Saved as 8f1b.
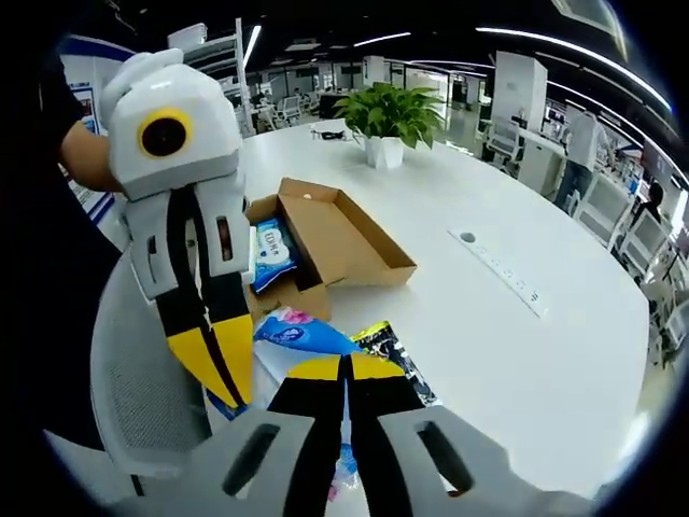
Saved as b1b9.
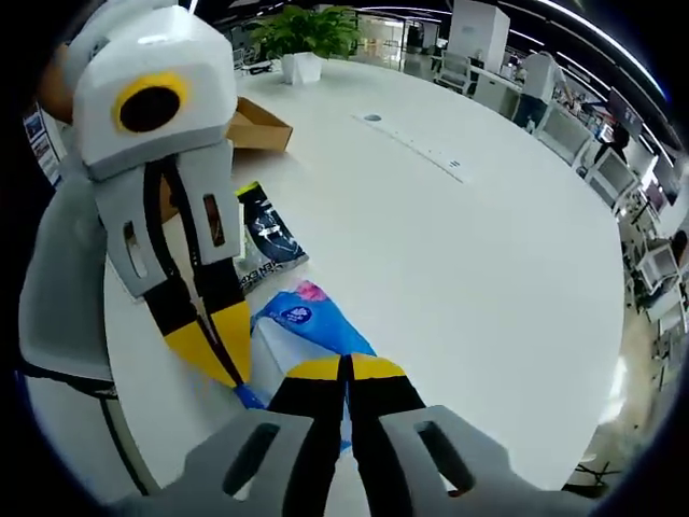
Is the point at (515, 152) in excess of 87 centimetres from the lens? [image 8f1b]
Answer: yes
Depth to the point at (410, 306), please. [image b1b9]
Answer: about 20.4 centimetres
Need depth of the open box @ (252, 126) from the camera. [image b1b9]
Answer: about 25.3 centimetres
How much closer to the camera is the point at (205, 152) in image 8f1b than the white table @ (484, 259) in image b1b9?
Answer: 14.4 centimetres
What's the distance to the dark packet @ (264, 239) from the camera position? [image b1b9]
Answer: about 23.9 centimetres
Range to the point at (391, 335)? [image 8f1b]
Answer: about 31.8 centimetres
